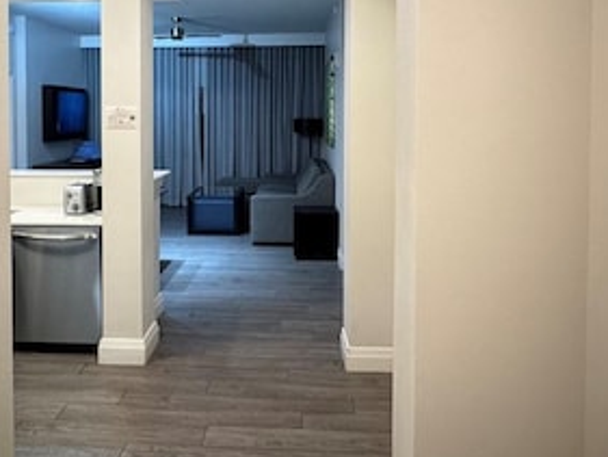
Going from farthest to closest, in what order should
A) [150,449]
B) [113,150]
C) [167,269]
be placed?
[167,269] → [113,150] → [150,449]

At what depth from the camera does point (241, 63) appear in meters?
8.71

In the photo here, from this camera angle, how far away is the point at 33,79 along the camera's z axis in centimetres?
696

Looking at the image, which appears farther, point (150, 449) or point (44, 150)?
point (44, 150)

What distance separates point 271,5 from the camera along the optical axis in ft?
19.1

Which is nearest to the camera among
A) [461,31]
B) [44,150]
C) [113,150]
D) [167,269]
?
[461,31]

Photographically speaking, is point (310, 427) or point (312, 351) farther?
point (312, 351)

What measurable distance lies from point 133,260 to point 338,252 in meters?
2.74

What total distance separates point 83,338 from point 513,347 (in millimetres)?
2852

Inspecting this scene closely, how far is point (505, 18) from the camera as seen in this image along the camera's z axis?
140cm

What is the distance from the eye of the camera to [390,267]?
3.51 meters

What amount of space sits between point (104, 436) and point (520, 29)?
2470 millimetres

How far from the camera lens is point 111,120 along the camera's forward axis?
10.8 ft

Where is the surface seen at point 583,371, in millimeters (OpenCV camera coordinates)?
(689, 336, 1586)

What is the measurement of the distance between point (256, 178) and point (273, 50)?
2.02m

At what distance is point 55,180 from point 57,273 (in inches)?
32.2

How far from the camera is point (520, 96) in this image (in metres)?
1.44

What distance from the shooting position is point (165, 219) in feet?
26.2

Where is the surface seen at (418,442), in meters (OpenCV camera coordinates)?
(0.28, 0.53, 1.61)

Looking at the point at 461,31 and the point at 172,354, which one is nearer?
the point at 461,31

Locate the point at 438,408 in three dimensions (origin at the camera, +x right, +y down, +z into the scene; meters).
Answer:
(0.33, 0.44, 1.59)

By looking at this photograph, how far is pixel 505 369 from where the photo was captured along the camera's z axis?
1578 millimetres

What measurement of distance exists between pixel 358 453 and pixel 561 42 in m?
1.98
